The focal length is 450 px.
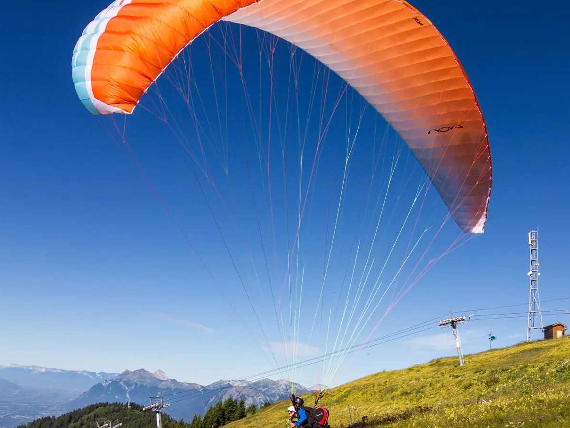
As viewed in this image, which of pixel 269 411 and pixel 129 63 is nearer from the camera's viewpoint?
pixel 129 63

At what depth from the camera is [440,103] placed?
496 inches

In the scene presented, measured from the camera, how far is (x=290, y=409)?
10.7 metres

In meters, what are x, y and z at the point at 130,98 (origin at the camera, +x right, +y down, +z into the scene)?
(-2.70, -2.03, 8.43)

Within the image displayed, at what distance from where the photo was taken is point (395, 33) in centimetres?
1185

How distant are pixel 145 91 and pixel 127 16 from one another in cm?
151

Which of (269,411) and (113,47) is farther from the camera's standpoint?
(269,411)

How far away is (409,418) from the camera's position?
42.7 feet

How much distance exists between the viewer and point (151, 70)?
28.2 ft

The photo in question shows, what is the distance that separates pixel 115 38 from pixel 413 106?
8125 millimetres

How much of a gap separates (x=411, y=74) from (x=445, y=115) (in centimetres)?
155

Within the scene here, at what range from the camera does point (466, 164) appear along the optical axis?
13.4 metres

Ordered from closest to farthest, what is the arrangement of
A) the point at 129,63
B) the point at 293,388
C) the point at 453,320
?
1. the point at 129,63
2. the point at 293,388
3. the point at 453,320

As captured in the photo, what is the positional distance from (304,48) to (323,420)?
32.1 feet

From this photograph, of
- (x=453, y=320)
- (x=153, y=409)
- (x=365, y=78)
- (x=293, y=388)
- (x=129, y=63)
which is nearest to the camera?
(x=129, y=63)

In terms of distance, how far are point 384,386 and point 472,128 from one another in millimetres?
34579

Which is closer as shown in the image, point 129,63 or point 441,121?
point 129,63

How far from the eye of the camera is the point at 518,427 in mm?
9102

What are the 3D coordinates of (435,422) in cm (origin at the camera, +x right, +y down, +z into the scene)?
(407, 563, 1130)

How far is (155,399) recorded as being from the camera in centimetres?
5608

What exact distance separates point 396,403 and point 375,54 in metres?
25.7

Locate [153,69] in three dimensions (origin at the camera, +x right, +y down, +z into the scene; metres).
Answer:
(-2.34, -2.60, 8.60)

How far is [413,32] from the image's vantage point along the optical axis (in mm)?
11752
